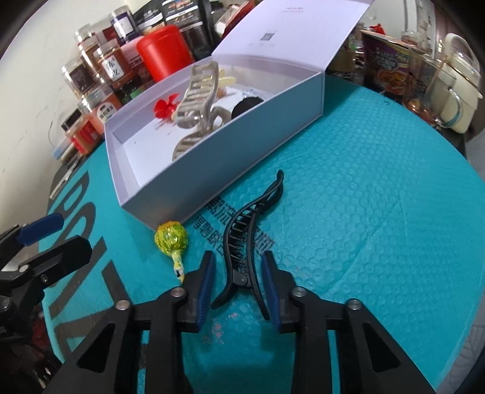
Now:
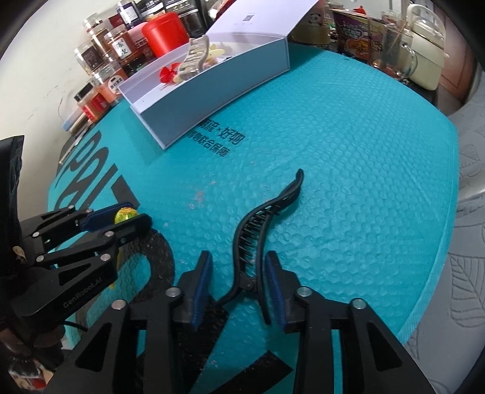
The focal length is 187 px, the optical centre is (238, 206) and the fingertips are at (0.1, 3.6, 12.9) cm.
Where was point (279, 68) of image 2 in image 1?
[311, 116]
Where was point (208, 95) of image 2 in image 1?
[220, 166]
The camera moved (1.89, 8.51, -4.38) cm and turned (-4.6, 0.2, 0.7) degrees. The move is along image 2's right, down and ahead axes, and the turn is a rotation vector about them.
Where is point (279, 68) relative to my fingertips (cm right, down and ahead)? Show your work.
Same point in image 1: (311, 116)
Lens distortion: large, but it mostly cancels out here
With the camera's turn undone = (311, 116) rotated by (4.6, -0.2, -0.7) degrees = (312, 96)
Parallax in x = 312 - 279 = 33 px
Pixels from centre = 312 - 238 = 74 px
Depth = (focal length * move right - pixels from centre * move ahead) / parallax = (187 * 1.89 - 74 * (-4.38)) / 33 = (353.43 - (-324.12)) / 33 = 677.55 / 33 = 20.5 cm
Right of the camera ~ 5.8 cm
Down from the camera ~ -19.3 cm
Offset = (right, down, depth) - fingertips = (5.8, -19.3, 20.5) - (0.1, 3.6, 12.9) = (5.7, -22.9, 7.6) cm
Between the fingers? no
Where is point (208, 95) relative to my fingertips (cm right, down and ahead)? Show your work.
Same point in image 1: (220, 166)
Lens distortion: too large to triangulate
Estimated depth ~ 18.5 cm
Right of the camera ~ -3.4 cm
Down from the camera ~ -12.7 cm
Offset = (right, down, depth) - fingertips = (-3.4, -12.7, 18.5) - (0.1, 3.6, 12.9) = (-3.5, -16.3, 5.6) cm
Between the fingers? no
